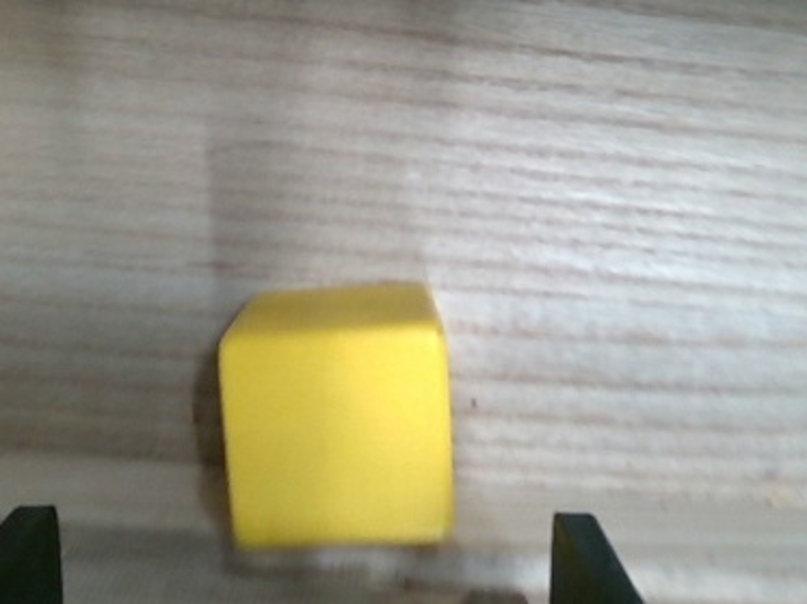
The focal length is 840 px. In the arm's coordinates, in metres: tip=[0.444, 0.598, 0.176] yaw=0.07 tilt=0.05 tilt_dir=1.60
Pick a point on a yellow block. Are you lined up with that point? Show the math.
Yellow block: pixel (332, 375)
Spot straight below the gripper: (319, 492)
Gap right in the picture ≈ 0.004 m
Gap up in the picture ≈ 0.027 m
Picture right, in the arm's axes = (cos(yaw), sin(yaw)) = (cos(0.07), sin(0.07)) = (0.998, 0.070)
Picture up, in the arm's axes = (-sin(yaw), cos(yaw)) = (-0.070, 0.998)
Move = gap right · picture right + gap up · picture up = 0.004 · (0.998, 0.070) + 0.027 · (-0.070, 0.998) = (0.002, 0.027) m
Goal = tip + move = (0.444, 0.598) + (0.002, 0.027) = (0.446, 0.625) m
Length of the move = √(0.002² + 0.027²) = 0.027 m
Lined up (within 0.02 m)? 0.027 ≥ 0.02, so no
